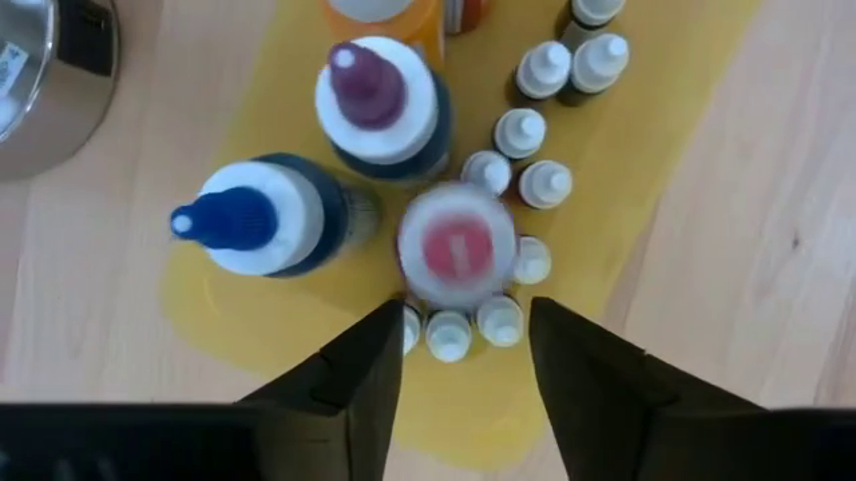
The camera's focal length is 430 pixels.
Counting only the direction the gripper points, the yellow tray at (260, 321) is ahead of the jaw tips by 0.089 metres.
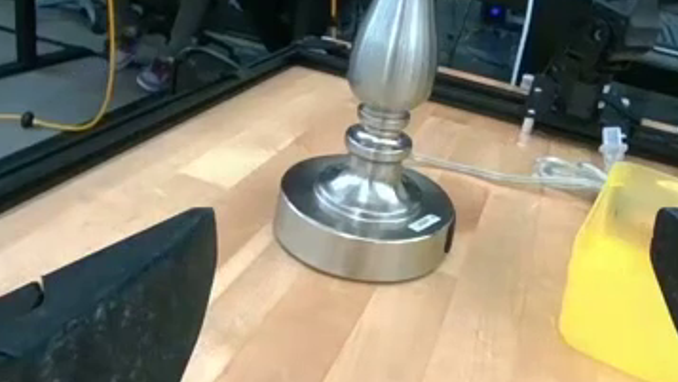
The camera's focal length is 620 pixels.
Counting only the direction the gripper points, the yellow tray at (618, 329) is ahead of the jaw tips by 0.204 metres.
